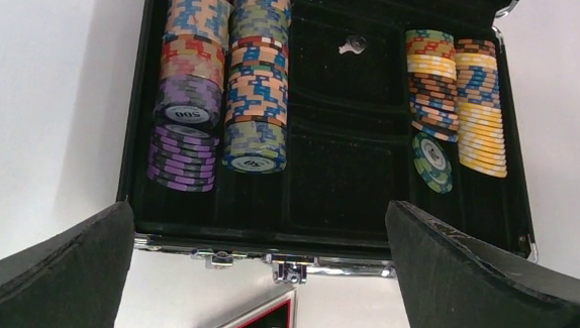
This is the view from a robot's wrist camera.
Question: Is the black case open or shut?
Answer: It is open.

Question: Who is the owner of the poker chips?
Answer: The photo does not show who owns the poker chips.

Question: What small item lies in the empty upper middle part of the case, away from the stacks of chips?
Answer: A small silvery metal object.

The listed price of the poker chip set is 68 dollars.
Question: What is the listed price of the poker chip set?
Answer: 68 dollars.

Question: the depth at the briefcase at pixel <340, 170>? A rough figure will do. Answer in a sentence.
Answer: It's roughly 32 centimetres from the lens.

